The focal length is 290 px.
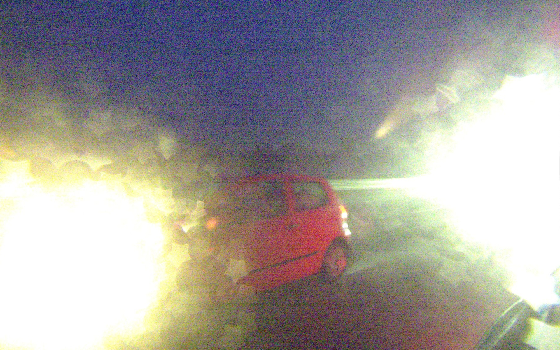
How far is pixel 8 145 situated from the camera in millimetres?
4666

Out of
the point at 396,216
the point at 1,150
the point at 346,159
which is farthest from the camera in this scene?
the point at 396,216

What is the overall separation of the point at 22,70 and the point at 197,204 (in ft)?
12.4

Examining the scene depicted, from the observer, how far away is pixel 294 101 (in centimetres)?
230

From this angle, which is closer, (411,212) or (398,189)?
(411,212)

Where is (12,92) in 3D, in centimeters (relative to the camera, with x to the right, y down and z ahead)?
(-429, -124, 470)

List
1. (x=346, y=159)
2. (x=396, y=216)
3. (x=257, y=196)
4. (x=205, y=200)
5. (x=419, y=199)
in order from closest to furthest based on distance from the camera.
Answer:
(x=346, y=159), (x=257, y=196), (x=205, y=200), (x=396, y=216), (x=419, y=199)

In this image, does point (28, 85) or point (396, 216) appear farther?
point (396, 216)

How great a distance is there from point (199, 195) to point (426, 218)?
26.7ft

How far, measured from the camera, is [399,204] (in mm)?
13935

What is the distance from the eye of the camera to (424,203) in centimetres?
1460

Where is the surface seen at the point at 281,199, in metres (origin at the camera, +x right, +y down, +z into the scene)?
(0.07, 0.38, 4.09)

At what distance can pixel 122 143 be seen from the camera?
6.96 m

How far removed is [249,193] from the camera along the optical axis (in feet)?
11.5

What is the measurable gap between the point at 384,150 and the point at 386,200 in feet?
52.8

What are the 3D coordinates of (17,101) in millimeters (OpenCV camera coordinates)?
(-4246, -1118, 4761)

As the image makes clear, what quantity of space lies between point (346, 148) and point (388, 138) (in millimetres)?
201

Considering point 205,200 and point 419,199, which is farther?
point 419,199

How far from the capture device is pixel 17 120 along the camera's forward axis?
4762mm

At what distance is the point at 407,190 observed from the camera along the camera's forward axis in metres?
25.0

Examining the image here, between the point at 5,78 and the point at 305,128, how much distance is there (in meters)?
5.28

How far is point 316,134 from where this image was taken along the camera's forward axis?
2.68 meters

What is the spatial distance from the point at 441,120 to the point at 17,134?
6107 mm
